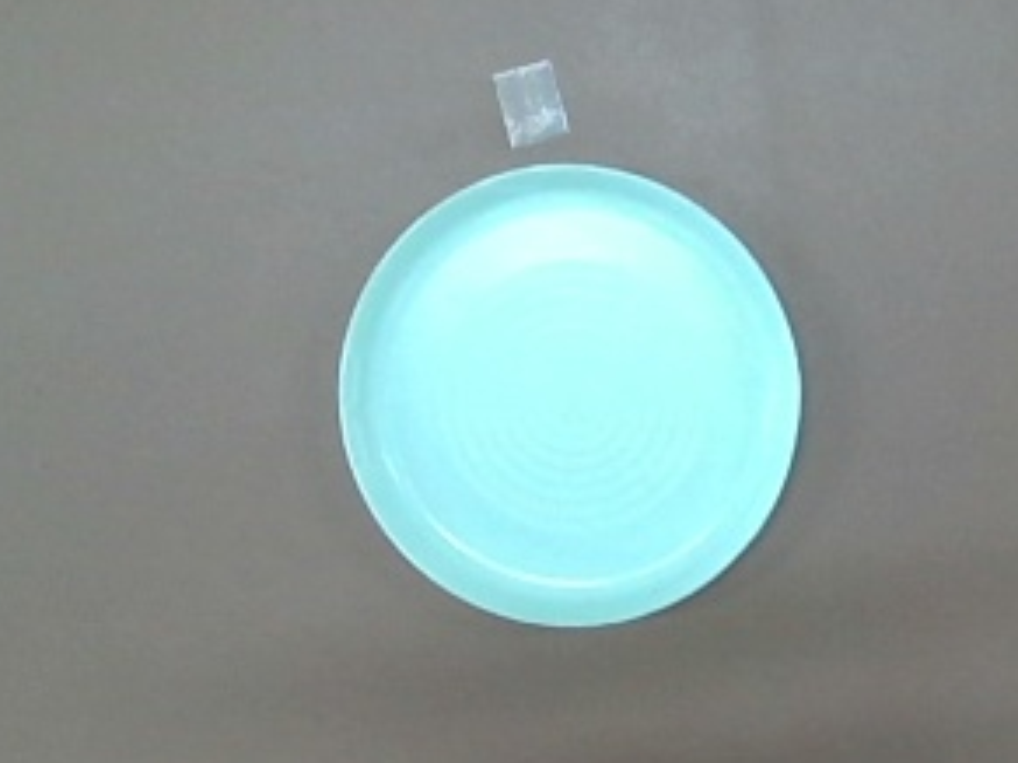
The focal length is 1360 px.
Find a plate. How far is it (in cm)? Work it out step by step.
Pixel: (571, 365)
Edge pixels: (341, 395), (799, 395)
Apparent size = 799 − 341 = 458 px
True size ≈ 18.0 cm
Distance from the camera = focal length × true size / apparent size = 1360 × 18.0 / 458 = 53.4 cm
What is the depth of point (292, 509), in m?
0.563
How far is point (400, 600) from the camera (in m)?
0.569
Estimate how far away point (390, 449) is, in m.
0.539
